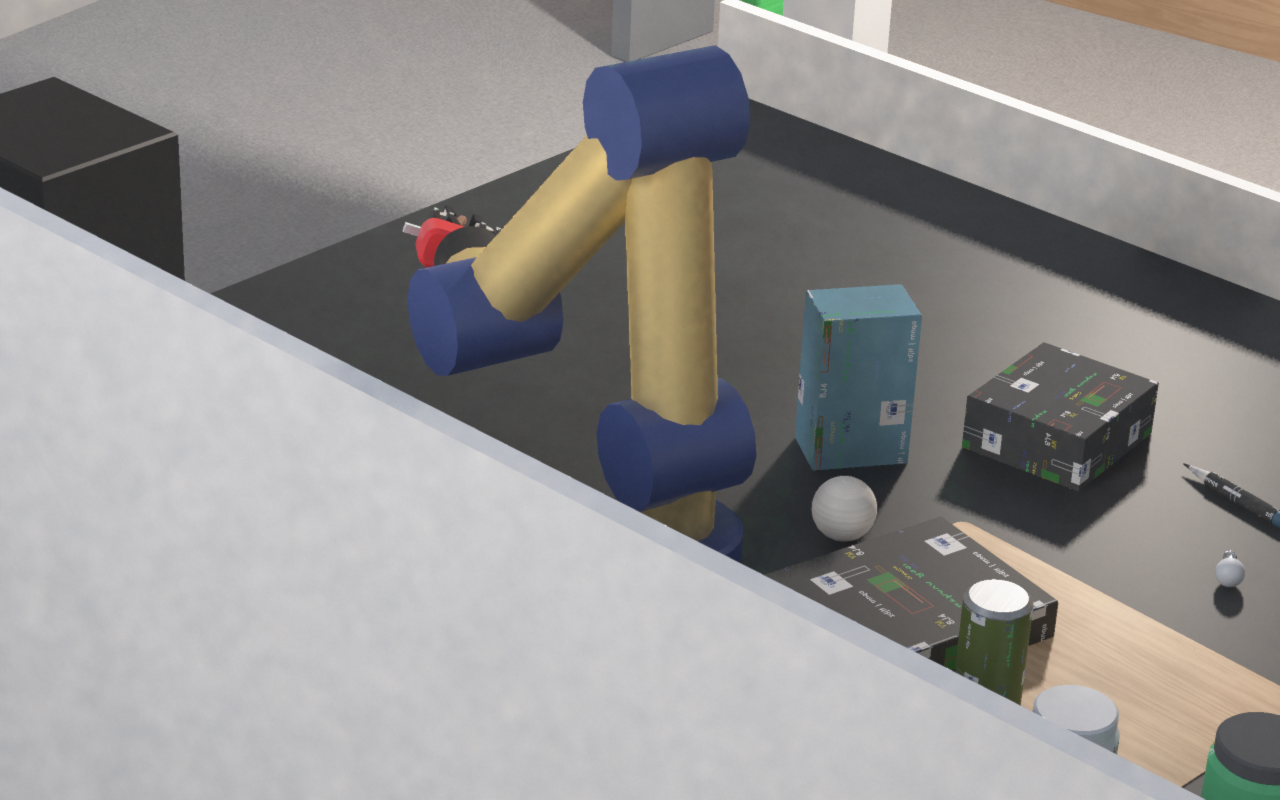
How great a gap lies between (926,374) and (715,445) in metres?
0.458

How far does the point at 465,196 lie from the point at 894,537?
838 millimetres

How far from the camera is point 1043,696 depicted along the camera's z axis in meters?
2.048

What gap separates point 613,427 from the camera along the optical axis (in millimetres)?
2334

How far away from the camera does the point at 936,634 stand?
2253 mm

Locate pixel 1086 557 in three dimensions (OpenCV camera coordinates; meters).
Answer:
(0.387, 0.137, 2.433)

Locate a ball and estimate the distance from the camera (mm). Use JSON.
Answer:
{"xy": [844, 508], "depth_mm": 2406}

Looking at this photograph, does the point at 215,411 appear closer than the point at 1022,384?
Yes

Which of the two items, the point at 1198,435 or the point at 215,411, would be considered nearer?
the point at 215,411

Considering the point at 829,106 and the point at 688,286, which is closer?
the point at 688,286

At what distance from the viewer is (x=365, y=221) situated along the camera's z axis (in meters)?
4.755

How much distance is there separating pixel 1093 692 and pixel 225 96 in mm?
3423

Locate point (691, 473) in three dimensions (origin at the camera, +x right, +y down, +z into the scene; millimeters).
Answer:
(42, 61, 2311)

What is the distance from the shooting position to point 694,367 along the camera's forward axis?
229.2 cm

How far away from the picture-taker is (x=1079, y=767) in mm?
1597

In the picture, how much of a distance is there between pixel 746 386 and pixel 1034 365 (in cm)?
27.4

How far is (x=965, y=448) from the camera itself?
8.499ft

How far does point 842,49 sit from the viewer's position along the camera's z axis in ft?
10.424
